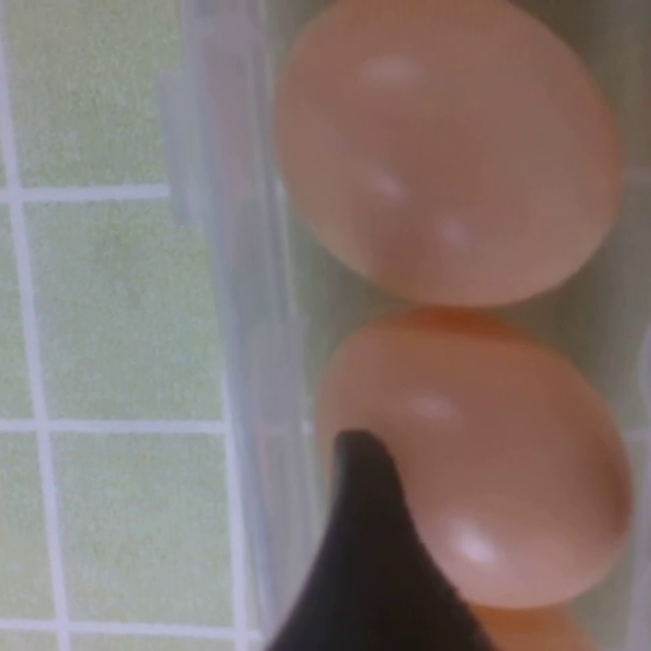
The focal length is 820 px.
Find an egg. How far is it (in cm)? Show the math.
Position in the image: (484, 461)
Edges: (362, 328), (608, 569)
Size in the image = √((608 - 362)² + (569 - 328)²) = 344 px
Real size ≈ 5.3 cm
Depth = focal length · real size / size in the image = 820 · 5.3 / 344 = 12.6 cm
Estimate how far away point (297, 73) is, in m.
0.121
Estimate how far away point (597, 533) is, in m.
0.124
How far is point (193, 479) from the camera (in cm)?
17.4
